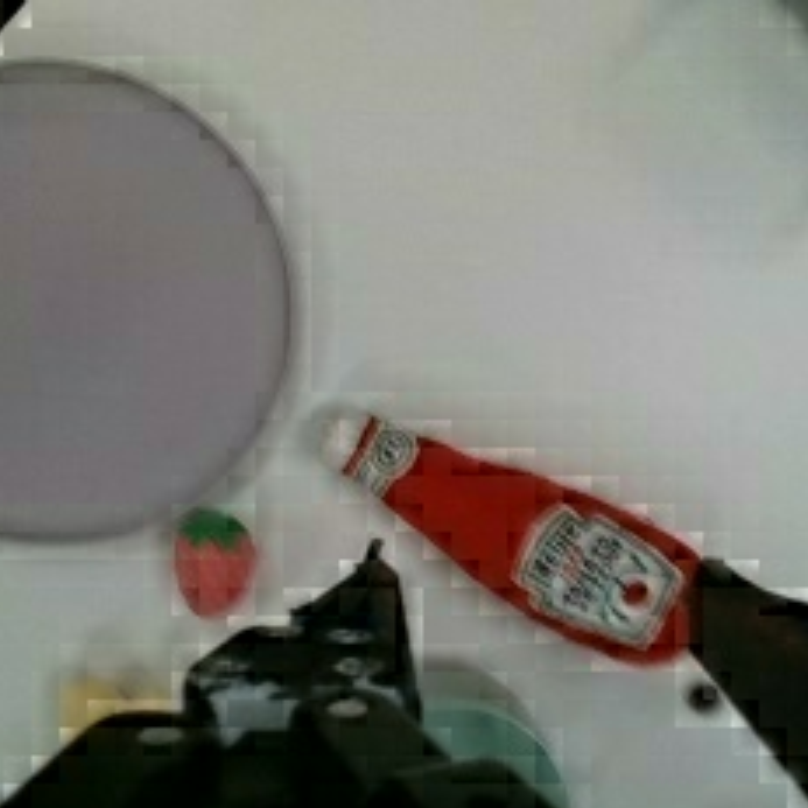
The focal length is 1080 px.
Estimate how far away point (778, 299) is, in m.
0.580
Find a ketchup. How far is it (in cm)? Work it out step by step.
Position in the image: (522, 533)
Opposite edges: (499, 597), (546, 480)
Size in pixels = sqrt((546 - 499)^2 + (597 - 480)^2) = 126 px
True size: about 6.1 cm
Distance from the camera = focal length * true size / size in pixels = 1080 * 6.1 / 126 = 52.3 cm
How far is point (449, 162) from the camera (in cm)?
58.1
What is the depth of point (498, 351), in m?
0.577
